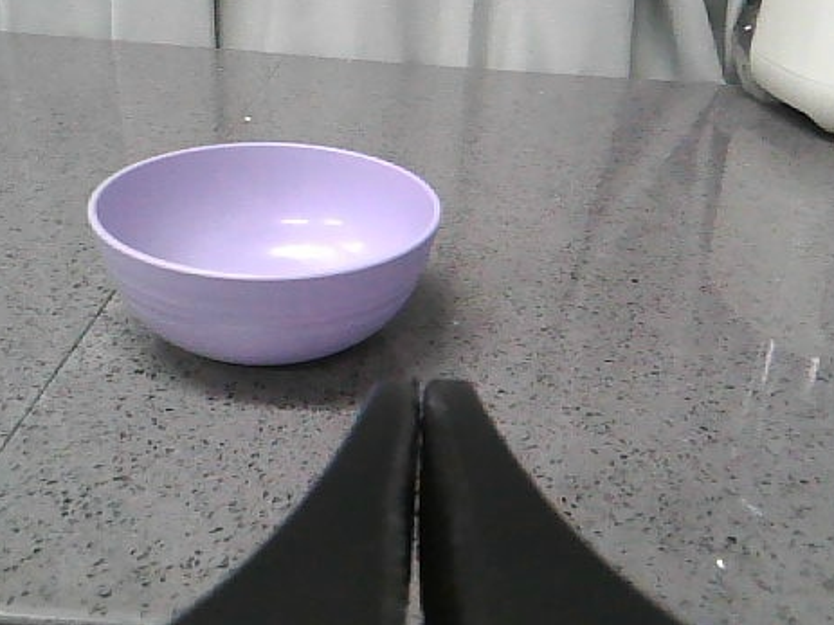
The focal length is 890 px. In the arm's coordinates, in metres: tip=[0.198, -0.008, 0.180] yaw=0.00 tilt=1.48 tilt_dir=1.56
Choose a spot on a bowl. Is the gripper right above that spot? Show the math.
Bowl: pixel (254, 253)
Going straight down, the gripper lands: below the image
Error right in the image ≈ -0.064 m
Error up in the image ≈ 0.250 m
Image right, in the arm's axes = (cos(yaw), sin(yaw)) = (cos(0.00), sin(0.00)) = (1.000, 0.000)
Image up, in the arm's axes = (-sin(yaw), cos(yaw)) = (0.000, 1.000)
Move = error right × image right + error up × image up = -0.064 × (1.000, 0.000) + 0.250 × (0.000, 1.000) = (-0.064, 0.250) m
Target = tip + move = (0.198, -0.008) + (-0.064, 0.250) = (0.134, 0.242) m
Distance to move = √((-0.064)² + 0.250²) = 0.258 m
Lined up (within 0.02 m)? 0.258 ≥ 0.02, so no
